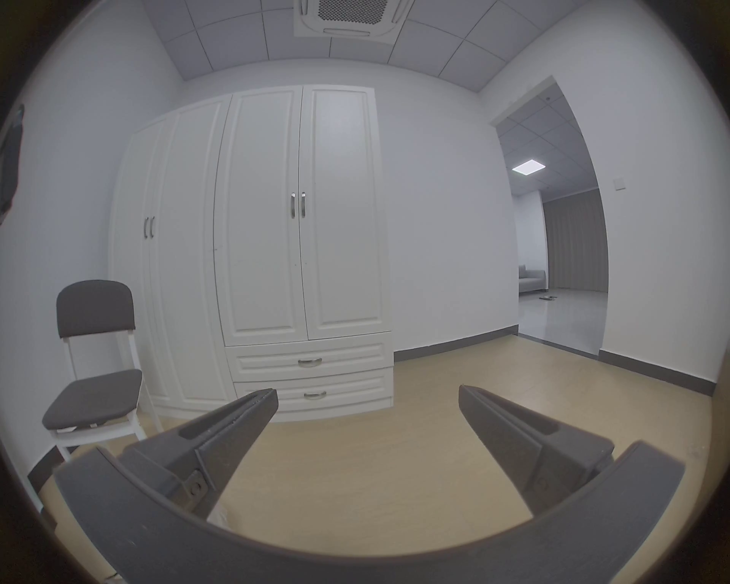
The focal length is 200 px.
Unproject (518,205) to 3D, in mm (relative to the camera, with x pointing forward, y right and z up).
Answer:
(4573, 4460, 2524)

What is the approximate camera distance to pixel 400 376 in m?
1.33

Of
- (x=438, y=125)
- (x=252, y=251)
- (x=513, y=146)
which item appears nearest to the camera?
(x=252, y=251)

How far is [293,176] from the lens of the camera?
2.569 ft

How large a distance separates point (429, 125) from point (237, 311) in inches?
83.81

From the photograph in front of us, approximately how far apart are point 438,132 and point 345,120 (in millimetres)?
1223

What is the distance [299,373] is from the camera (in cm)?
85.6

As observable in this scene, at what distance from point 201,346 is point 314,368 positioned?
0.56 m

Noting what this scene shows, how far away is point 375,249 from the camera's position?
0.89 m

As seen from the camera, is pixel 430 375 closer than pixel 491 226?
Yes

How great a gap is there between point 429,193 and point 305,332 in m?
1.44

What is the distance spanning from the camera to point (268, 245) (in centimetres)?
78.9

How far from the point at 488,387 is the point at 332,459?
98.4cm

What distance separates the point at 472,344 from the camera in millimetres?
1734

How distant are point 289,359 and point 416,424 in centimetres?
67.9

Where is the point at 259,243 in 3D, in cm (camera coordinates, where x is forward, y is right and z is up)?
(78.0, -46.0, 21.1)

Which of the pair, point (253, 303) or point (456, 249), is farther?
point (456, 249)

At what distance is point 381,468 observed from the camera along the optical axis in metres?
0.60

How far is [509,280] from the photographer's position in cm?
177.9

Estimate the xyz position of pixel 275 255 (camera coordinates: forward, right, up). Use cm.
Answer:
(80.0, -38.5, 15.9)

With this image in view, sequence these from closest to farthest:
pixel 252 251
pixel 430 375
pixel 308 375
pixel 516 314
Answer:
1. pixel 252 251
2. pixel 308 375
3. pixel 430 375
4. pixel 516 314

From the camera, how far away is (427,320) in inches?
62.64

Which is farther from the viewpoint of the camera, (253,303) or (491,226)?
(491,226)
